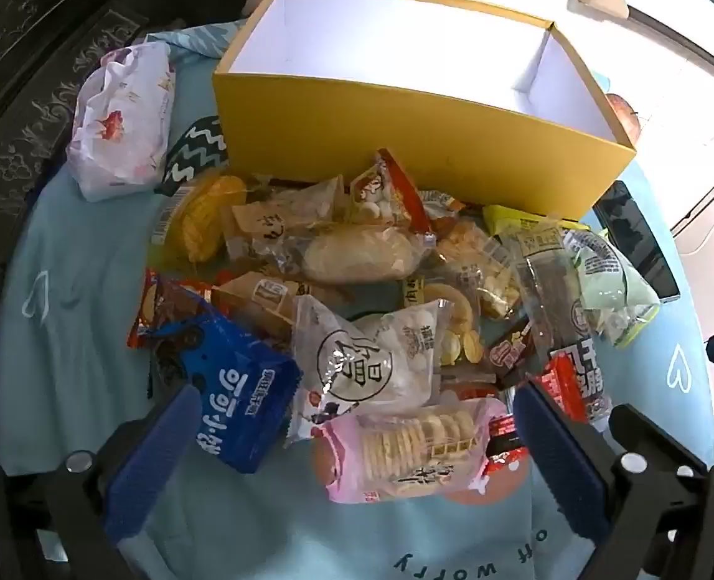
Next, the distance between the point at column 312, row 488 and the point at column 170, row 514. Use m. The distance is about 0.100 meters.
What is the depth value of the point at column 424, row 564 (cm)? Depth: 20.4 centimeters.
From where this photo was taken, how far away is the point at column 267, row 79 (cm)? Roughly 21.6 centimeters.
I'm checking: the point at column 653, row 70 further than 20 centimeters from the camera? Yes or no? yes
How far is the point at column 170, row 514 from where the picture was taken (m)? About 0.201 meters.
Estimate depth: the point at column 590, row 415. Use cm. I'd say 22.0 centimeters.
